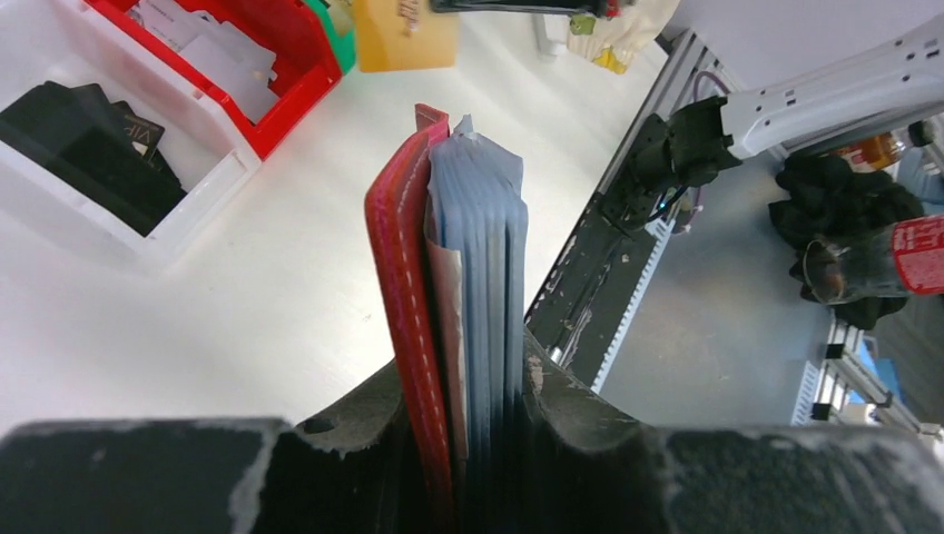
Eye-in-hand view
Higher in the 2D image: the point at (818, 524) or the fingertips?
the fingertips

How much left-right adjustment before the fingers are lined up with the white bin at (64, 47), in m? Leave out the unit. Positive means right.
-0.324

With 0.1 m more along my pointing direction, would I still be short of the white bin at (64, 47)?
yes

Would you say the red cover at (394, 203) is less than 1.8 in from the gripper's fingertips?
no

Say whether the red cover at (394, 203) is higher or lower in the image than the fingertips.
higher

